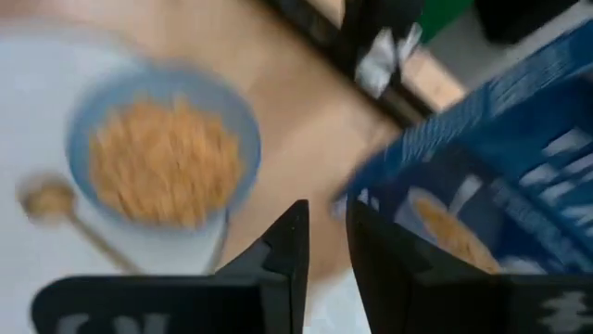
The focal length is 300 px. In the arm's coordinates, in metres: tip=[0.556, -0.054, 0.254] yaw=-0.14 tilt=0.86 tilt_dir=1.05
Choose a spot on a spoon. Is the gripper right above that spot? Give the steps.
Spoon: pixel (48, 200)
Going straight down, the gripper lands at: (215, 270)
Error right in the image ≈ -0.161 m
Error up in the image ≈ 0.056 m
Image right, in the arm's axes = (cos(yaw), sin(yaw)) = (cos(-0.14), sin(-0.14)) = (0.990, -0.140)
Image up, in the arm's axes = (-sin(yaw), cos(yaw)) = (0.140, 0.990)
Move = error right * image right + error up * image up = -0.161 * (0.990, -0.140) + 0.056 * (0.140, 0.990) = (-0.152, 0.078) m
Target = tip + move = (0.556, -0.054) + (-0.152, 0.078) = (0.404, 0.024) m
Length of the move = sqrt((-0.152)^2 + 0.078^2) = 0.171 m
Lined up (within 0.02 m)? 0.171 >= 0.02, so no
